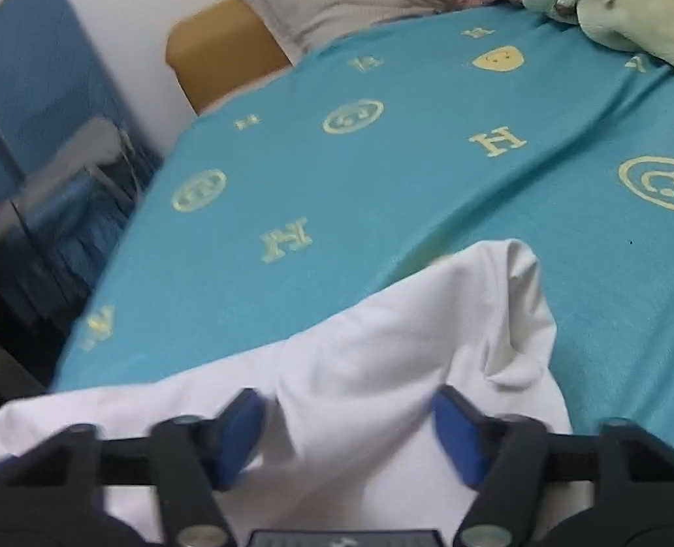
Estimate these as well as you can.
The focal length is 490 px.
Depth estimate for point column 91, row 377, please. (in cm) 37
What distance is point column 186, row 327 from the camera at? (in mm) 363
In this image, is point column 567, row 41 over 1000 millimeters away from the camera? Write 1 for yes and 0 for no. 0
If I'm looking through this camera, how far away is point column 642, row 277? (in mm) 238
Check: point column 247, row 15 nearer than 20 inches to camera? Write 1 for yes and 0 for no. 0
